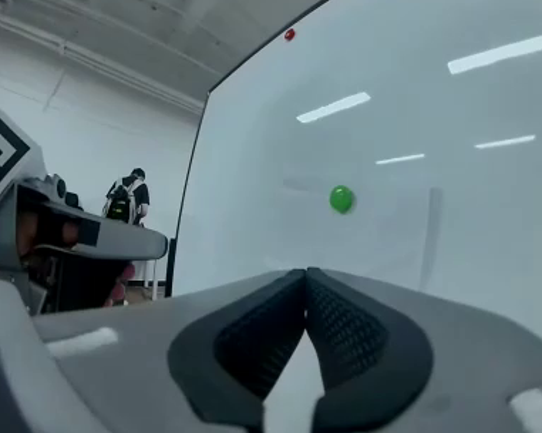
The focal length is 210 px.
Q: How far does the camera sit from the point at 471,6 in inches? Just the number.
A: 4.0
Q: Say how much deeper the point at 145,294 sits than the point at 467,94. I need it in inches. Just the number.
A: 101.8
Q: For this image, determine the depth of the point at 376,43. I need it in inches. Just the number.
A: 8.3
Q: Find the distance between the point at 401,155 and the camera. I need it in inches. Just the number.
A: 7.5
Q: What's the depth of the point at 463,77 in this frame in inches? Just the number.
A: 5.2
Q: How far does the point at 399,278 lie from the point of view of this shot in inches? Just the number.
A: 7.5
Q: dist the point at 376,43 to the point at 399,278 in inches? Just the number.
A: 11.9
